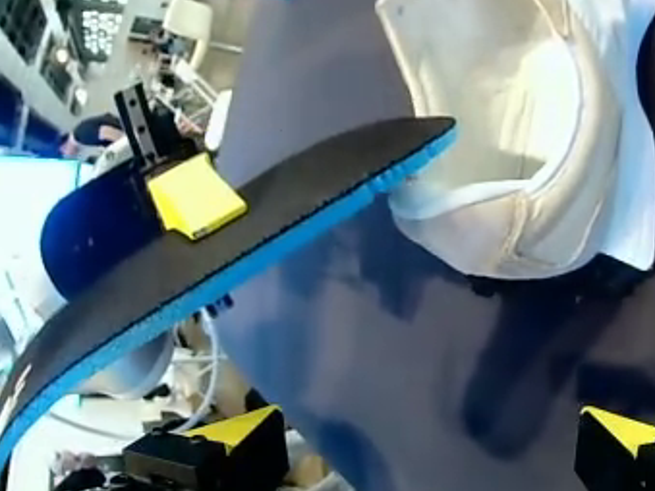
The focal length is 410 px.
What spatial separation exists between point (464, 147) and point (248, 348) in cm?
52.3

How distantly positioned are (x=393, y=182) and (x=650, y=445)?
0.293 feet

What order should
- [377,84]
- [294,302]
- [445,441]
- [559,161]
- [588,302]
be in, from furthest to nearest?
[294,302]
[377,84]
[445,441]
[588,302]
[559,161]

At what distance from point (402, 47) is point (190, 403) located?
175.09 inches

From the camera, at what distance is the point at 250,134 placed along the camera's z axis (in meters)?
0.678

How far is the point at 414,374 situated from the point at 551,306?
0.128 meters

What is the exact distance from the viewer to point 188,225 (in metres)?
0.129

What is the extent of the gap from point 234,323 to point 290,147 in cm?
32.3

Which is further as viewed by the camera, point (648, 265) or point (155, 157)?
point (155, 157)

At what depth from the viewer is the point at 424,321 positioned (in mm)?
286

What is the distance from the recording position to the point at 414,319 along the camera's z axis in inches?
11.60

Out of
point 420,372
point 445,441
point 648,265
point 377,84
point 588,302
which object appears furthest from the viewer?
point 377,84

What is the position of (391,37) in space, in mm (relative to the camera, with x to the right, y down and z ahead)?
(24, -93, 165)

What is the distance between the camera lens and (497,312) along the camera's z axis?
230 millimetres

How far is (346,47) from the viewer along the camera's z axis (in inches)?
16.60

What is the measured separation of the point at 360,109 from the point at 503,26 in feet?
0.712

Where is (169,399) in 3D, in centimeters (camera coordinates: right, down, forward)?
(-179.8, 158.1, 396.2)

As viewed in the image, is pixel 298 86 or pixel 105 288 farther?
pixel 298 86

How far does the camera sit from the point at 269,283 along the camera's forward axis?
545mm

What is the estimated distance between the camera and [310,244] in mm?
448

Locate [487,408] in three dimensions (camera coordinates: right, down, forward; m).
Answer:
(0.098, 0.105, 0.229)

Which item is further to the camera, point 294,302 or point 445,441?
point 294,302

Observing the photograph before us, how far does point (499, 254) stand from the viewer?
0.125 m
